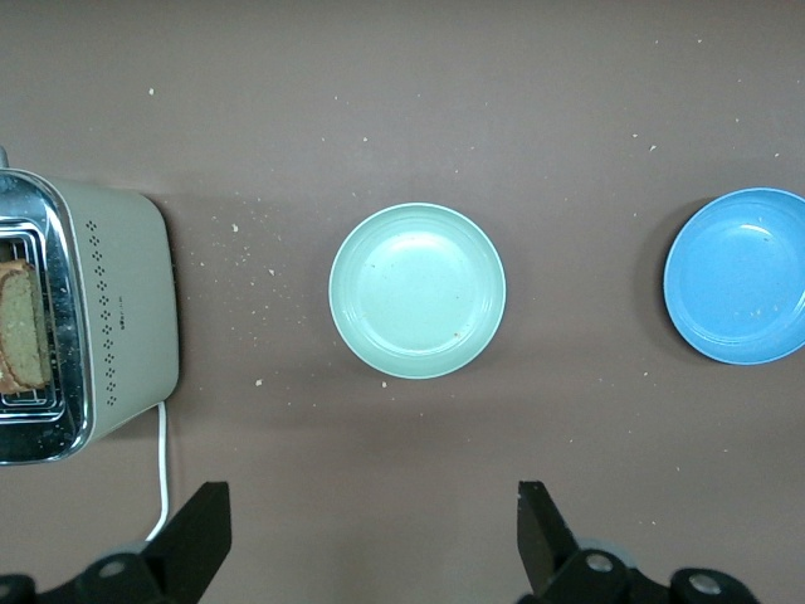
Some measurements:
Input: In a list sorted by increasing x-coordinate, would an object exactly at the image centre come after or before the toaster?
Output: after
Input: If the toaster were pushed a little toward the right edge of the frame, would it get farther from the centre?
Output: no
